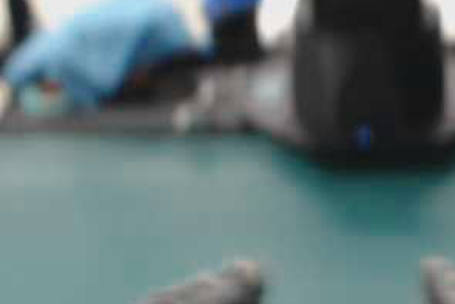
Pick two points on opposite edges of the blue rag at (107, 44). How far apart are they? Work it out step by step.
True size ≈ 13.0 cm
Opposite edges: (42, 81), (174, 7)
Apparent size = √((174 − 42)² + (81 − 7)²) = 151 px
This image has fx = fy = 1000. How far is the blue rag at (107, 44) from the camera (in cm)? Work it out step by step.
Distance from the camera = focal length × true size ÷ apparent size = 1000 × 13.0 ÷ 151 = 86.1 cm
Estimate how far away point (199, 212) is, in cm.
68.8
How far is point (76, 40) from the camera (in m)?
0.805
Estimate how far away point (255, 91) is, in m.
0.803
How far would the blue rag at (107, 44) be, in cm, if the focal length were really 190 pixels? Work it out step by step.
Distance from the camera = focal length × true size ÷ apparent size = 190 × 13.0 ÷ 151 = 16.4 cm
